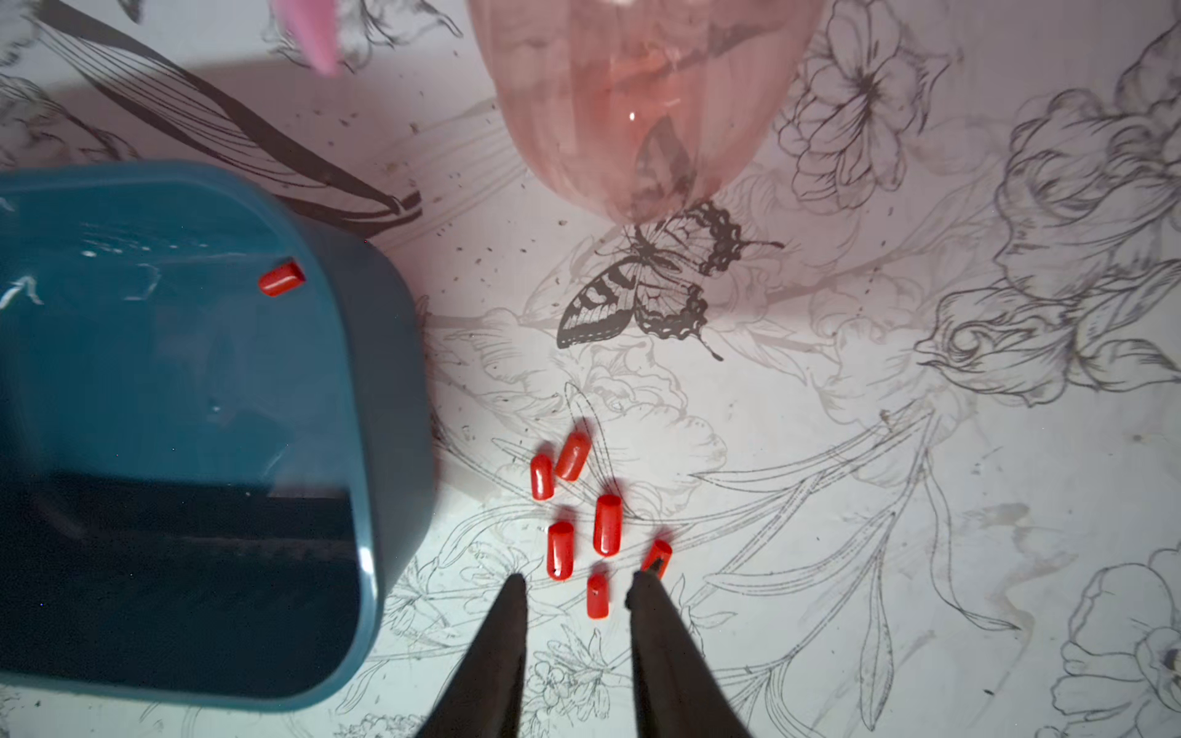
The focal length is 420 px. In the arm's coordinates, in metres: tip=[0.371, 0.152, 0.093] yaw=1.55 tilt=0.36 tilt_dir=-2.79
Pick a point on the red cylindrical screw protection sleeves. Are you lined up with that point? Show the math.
Red cylindrical screw protection sleeves: pixel (606, 524)
Where the gripper would land: (609, 461)
Gap right in the image: about -0.001 m
Gap up in the image: about -0.023 m
Image right, in the arm's axes = (cos(yaw), sin(yaw)) = (cos(1.55), sin(1.55)) = (0.021, 1.000)
Image up, in the arm's axes = (-sin(yaw), cos(yaw)) = (-1.000, 0.021)
Move = gap right * image right + gap up * image up = -0.001 * (0.021, 1.000) + (-0.023) * (-1.000, 0.021) = (0.023, -0.001) m
Goal = tip + move = (0.371, 0.152) + (0.023, -0.001) = (0.394, 0.151) m
Length of the move = sqrt(0.023^2 + (-0.001)^2) = 0.023 m
Lined up (within 0.02 m)? 0.023 >= 0.02, so no
